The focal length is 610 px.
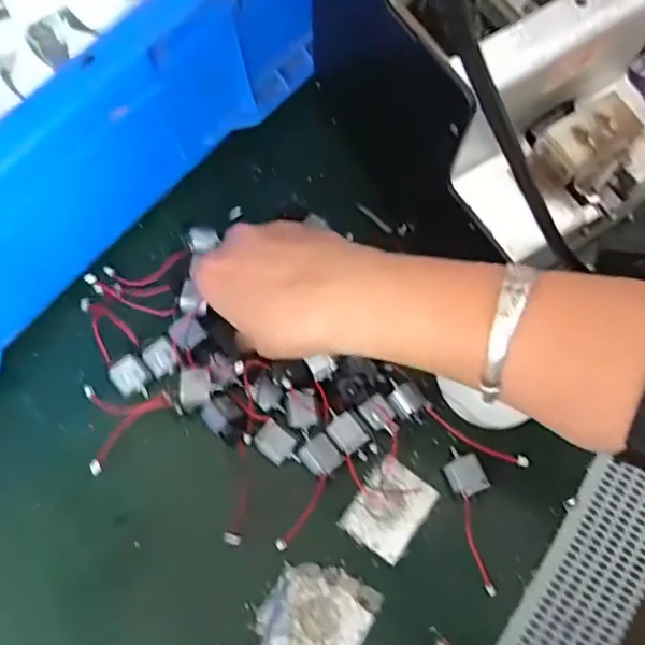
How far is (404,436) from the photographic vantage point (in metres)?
0.352

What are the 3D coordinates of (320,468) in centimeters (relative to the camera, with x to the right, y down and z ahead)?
(-0.1, 7.8, 32.9)

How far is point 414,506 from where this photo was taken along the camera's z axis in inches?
13.16

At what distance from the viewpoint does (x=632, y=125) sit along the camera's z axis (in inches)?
11.63

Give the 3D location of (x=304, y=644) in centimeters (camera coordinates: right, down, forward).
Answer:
(-0.9, 16.4, 31.5)

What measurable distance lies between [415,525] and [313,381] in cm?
9.5

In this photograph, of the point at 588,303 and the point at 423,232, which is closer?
the point at 588,303

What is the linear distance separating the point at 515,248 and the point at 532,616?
18.9 centimetres

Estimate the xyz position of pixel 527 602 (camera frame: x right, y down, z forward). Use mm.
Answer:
(107, 145, 319)

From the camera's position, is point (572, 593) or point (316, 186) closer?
point (572, 593)

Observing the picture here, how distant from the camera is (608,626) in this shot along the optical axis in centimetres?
31.2

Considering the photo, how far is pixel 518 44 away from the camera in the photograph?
0.254 meters

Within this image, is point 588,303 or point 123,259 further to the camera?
point 123,259

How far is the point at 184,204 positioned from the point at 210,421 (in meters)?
0.147

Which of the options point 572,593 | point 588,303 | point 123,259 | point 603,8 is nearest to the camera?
point 588,303

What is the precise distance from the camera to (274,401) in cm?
34.2

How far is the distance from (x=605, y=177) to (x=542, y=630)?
0.769 ft

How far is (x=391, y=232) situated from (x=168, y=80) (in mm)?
167

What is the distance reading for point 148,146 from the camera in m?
0.331

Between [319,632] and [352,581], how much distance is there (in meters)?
0.030

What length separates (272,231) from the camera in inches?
11.58

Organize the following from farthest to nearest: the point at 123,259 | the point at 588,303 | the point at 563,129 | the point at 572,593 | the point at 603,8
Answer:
the point at 123,259 > the point at 572,593 > the point at 563,129 > the point at 603,8 > the point at 588,303

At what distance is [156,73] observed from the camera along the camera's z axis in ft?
0.919
